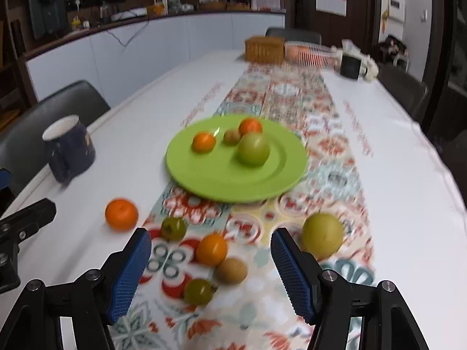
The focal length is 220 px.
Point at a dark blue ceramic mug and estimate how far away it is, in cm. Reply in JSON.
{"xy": [69, 148], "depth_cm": 30.9}
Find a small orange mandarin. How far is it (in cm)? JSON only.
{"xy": [211, 249], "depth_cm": 20.6}
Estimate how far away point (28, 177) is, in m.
0.361
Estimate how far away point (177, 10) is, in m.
1.660
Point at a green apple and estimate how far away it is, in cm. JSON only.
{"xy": [253, 148], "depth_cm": 30.6}
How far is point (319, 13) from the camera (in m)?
1.597
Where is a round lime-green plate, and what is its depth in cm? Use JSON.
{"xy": [204, 175], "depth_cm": 31.3}
